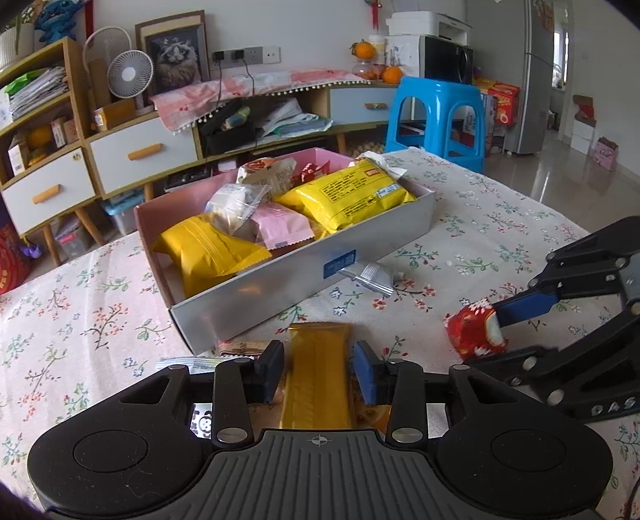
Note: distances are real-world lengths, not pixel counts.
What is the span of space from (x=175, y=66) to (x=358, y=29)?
921 mm

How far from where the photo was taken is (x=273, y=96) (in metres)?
1.018

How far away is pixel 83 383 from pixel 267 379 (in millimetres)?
186

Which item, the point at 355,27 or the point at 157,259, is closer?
the point at 157,259

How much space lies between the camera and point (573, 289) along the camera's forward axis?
5.23 inches

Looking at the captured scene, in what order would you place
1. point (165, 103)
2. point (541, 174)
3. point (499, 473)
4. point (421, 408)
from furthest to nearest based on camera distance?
point (541, 174), point (165, 103), point (421, 408), point (499, 473)

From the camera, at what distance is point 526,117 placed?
4.654 ft

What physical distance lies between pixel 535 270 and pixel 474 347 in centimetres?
17.3

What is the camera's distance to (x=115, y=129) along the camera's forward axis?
71.1 centimetres

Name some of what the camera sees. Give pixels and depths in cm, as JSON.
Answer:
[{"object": "gold snack bar", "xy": [317, 372], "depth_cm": 14.5}, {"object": "blue stool", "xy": [436, 116], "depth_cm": 92.7}, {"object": "silver sachet", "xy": [370, 276], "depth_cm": 20.2}]

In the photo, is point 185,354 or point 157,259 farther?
point 157,259

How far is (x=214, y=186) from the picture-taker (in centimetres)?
32.7

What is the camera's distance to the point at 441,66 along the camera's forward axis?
115.2 centimetres

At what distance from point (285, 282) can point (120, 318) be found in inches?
6.21

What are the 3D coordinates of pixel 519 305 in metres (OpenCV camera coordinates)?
(0.122, 0.018, 0.154)

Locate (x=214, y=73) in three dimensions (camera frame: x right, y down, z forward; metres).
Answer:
(-0.445, -0.846, 0.978)

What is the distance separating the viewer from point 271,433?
60 mm

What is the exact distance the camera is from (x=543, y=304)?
144 millimetres
